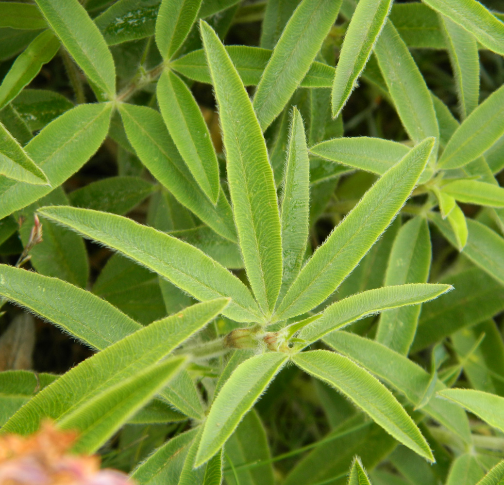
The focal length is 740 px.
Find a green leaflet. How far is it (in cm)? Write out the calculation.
Position in the image: (246, 176)
Endpoints: (206, 23), (268, 315)
Size in pixels = √((268 - 206)² + (315 - 23)²) = 299 px
Real size ≈ 4.7 cm
Depth = focal length × real size / size in pixels = 740 × 4.7 / 299 = 11.6 cm
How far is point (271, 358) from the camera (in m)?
0.111
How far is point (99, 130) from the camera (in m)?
0.135
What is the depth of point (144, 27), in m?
0.145
